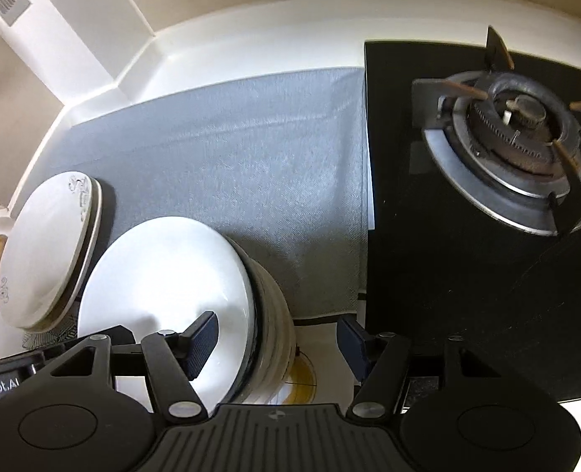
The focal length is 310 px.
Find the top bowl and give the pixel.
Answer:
(164, 275)

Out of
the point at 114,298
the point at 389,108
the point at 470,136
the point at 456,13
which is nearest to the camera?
the point at 114,298

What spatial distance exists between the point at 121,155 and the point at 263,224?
0.248 m

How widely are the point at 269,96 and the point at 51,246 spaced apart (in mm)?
325

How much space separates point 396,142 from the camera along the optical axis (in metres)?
0.266

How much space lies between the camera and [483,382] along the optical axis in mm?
62

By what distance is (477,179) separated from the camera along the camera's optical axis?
8.94 inches

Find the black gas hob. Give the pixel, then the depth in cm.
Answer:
(490,259), 20.0 cm

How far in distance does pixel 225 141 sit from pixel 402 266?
0.720 ft

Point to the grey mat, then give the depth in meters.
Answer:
(240,167), 0.298 meters

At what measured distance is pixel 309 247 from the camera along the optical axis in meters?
0.241

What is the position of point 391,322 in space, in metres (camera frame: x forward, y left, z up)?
(0.202, -0.070, -0.059)

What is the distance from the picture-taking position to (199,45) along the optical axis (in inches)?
18.18

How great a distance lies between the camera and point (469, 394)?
5.8 centimetres

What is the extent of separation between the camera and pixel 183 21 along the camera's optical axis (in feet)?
1.405

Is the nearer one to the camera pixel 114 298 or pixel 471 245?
pixel 114 298

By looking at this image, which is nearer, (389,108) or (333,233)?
(333,233)

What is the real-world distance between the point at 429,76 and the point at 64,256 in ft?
1.519

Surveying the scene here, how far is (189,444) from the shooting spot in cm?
4.6

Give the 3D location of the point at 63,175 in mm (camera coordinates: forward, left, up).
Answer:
(331, 300, 83)
